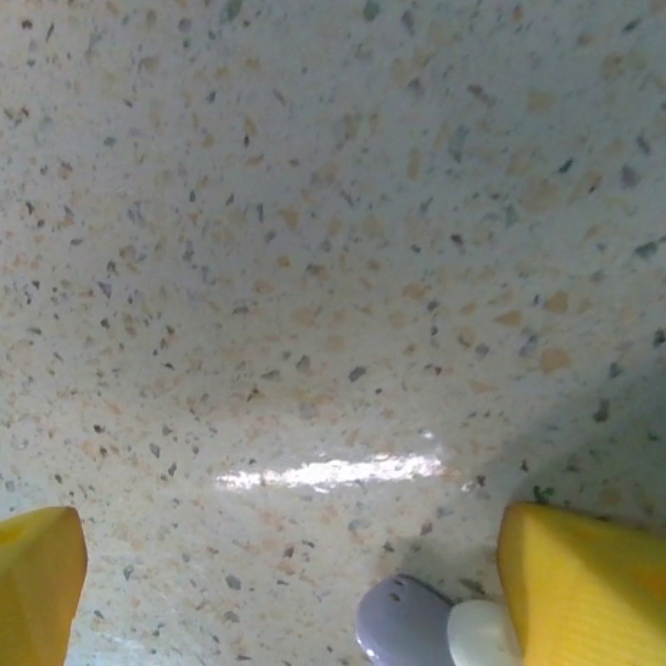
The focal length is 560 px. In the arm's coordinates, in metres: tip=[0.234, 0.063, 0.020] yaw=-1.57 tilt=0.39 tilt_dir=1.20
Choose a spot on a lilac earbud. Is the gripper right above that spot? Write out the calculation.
Lilac earbud: pixel (406, 623)
Going straight down, the gripper lands at: (315, 492)
Error right in the picture ≈ 0.019 m
Error up in the picture ≈ -0.021 m
Picture right, in the arm's axes = (cos(yaw), sin(yaw)) = (cos(-1.57), sin(-1.57)) = (0.001, -1.000)
Picture up, in the arm's axes = (-sin(yaw), cos(yaw)) = (1.000, 0.001)
Move = error right * picture right + error up * picture up = 0.019 * (0.001, -1.000) + (-0.021) * (1.000, 0.001) = (-0.021, -0.019) m
Target = tip + move = (0.234, 0.063) + (-0.021, -0.019) = (0.213, 0.044) m
Length of the move = sqrt((-0.021)^2 + (-0.019)^2) = 0.028 m
Lined up (within 0.02 m)? 0.028 >= 0.02, so no
